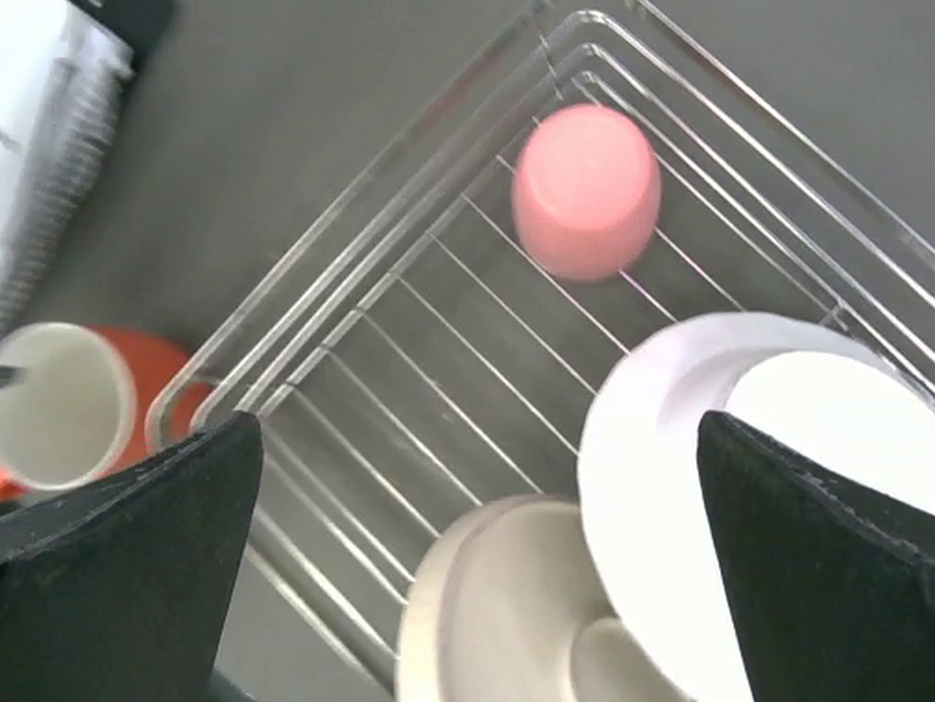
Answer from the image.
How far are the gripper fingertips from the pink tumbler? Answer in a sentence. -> Distance from the claw tips to the pink tumbler is estimated at 7.0 inches.
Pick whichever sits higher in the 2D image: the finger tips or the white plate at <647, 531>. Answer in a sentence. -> In the 2D image, the finger tips appear higher than the white plate at <647, 531>.
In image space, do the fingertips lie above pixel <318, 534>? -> Yes.
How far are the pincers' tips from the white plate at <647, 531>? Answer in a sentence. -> The gap from the gripper tips to the white plate at <647, 531> is around 6.8 inches.
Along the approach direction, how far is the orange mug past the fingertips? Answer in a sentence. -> Only counting the approach direction, the orange mug is forward of the fingertip plane by 5.0 inches.
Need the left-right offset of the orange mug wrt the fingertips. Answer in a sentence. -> Laterally, the orange mug lies away from the gripper tips by 9.2 inches left.
